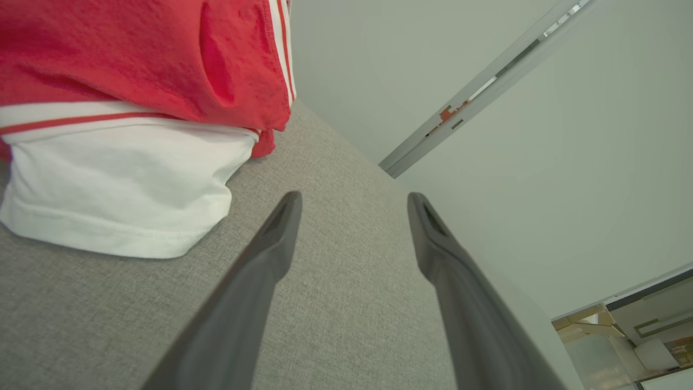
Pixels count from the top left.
the spot at pixel (585, 301)–the spot at pixel (318, 103) distance (mm): 1263
distance camera to the spot at pixel (580, 107) (mm): 645
farther of the spot at pixel (585, 301) and the spot at pixel (355, 62): spot at pixel (585, 301)
lens-to-spot at pixel (504, 66) distance (mm): 622
the spot at pixel (616, 147) camera range (mm): 684
camera-to-spot at pixel (361, 157) distance (mm): 441
the spot at pixel (318, 103) z distance from camera (mm): 726
direct distance the spot at pixel (616, 147)–the spot at pixel (355, 62) (mm): 735
